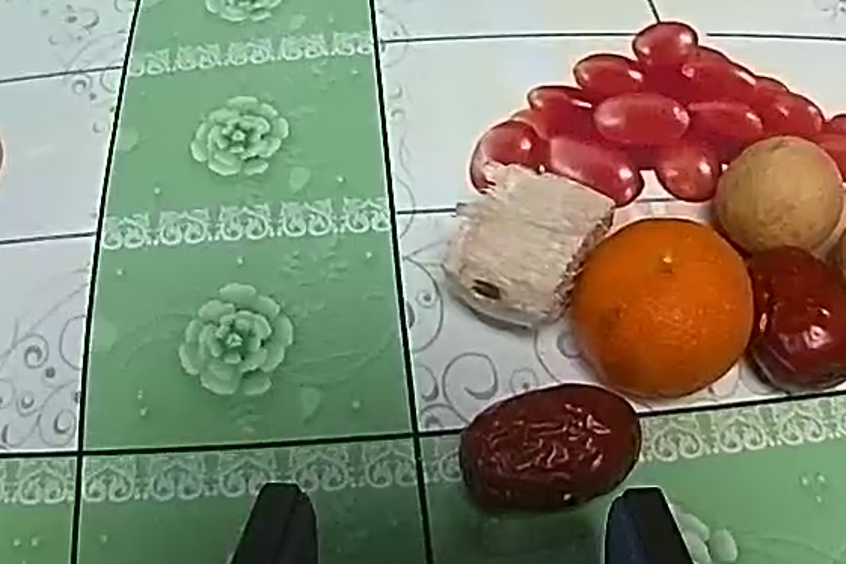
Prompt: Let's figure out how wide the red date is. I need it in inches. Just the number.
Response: 0.7

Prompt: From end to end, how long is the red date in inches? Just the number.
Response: 1.1

